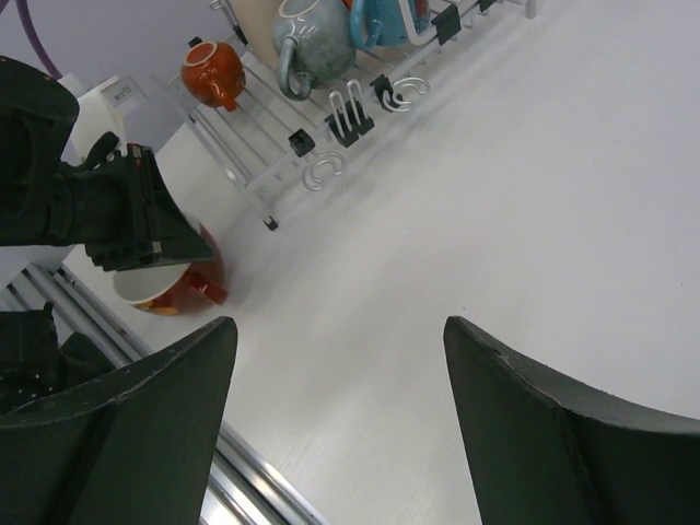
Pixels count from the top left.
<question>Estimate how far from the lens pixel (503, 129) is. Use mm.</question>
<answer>462 millimetres</answer>
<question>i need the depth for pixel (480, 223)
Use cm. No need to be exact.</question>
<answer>42 centimetres</answer>
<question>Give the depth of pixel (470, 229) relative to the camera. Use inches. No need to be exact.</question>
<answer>17 inches</answer>
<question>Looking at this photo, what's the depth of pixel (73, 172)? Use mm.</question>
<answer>324 millimetres</answer>
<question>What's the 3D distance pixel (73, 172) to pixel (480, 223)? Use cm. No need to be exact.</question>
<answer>35 centimetres</answer>
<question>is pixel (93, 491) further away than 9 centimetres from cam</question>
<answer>no</answer>
